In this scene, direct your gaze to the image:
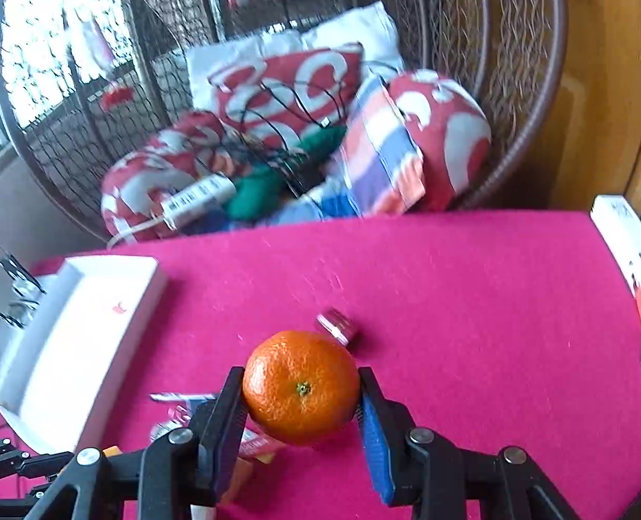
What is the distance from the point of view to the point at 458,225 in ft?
1.244

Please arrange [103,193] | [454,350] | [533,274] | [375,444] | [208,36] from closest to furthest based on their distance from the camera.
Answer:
[375,444]
[454,350]
[533,274]
[103,193]
[208,36]

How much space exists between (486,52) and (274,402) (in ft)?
2.025

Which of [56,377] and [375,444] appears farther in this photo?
[56,377]

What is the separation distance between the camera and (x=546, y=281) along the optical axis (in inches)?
11.85

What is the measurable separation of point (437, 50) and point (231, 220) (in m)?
0.576

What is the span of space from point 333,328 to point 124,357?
0.843 ft

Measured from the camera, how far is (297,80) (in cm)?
68.2

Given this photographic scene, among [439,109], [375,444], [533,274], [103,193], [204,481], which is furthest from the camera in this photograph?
[103,193]

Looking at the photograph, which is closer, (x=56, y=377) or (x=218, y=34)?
(x=56, y=377)

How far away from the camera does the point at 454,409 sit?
0.242 meters

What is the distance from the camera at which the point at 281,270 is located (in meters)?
0.389

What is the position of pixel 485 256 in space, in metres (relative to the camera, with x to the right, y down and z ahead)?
(0.194, -0.008, 0.342)

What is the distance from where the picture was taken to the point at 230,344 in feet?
1.089

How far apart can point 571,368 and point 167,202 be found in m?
0.611

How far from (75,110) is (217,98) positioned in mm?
359

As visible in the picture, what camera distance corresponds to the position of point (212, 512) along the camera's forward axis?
0.203 metres

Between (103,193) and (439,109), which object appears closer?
(439,109)

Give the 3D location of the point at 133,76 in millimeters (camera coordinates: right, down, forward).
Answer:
(-483, -508, 650)

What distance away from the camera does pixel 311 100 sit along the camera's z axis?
2.256 feet

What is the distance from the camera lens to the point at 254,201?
51.6 cm

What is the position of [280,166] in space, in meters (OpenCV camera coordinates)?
(-0.071, -0.173, 0.569)

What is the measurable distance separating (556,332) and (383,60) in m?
0.668
